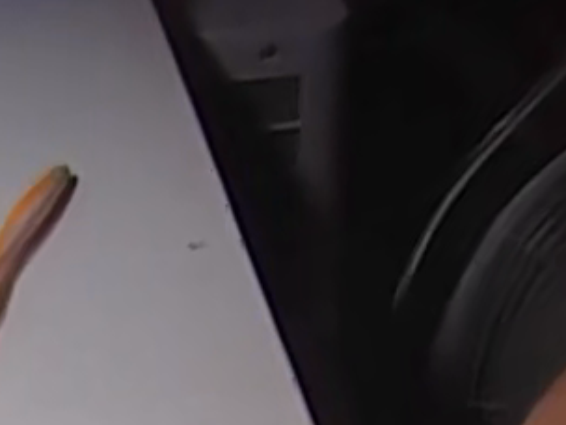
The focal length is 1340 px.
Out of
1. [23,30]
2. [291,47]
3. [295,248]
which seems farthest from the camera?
[295,248]

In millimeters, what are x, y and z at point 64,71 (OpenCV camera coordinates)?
(-131, -84, 801)

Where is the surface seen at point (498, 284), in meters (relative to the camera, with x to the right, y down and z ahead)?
(0.167, 0.056, 1.050)

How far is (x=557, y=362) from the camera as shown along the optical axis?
3.456ft

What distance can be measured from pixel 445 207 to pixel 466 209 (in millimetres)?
18

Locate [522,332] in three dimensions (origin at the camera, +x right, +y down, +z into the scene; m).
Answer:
(0.183, 0.092, 1.034)

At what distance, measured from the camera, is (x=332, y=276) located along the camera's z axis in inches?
39.26

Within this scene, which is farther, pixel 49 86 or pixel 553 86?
pixel 553 86

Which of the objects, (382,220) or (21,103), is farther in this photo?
(382,220)

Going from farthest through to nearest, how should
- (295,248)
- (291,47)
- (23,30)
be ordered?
(295,248) > (291,47) > (23,30)

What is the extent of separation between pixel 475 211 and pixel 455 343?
0.348 feet

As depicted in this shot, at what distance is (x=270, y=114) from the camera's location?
2.900 feet

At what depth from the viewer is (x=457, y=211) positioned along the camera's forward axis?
1.062 metres

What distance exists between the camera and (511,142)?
1.057 metres

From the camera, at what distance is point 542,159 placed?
3.503 feet

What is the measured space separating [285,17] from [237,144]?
8.8 cm

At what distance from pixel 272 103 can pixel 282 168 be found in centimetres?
5.4

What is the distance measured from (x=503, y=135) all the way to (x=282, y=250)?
0.218 m

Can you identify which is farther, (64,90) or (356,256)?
(356,256)

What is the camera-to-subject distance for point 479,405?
1.030 metres

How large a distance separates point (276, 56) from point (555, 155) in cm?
30.4

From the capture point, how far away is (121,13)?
77.9cm

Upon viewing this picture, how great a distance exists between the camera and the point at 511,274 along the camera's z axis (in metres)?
1.039
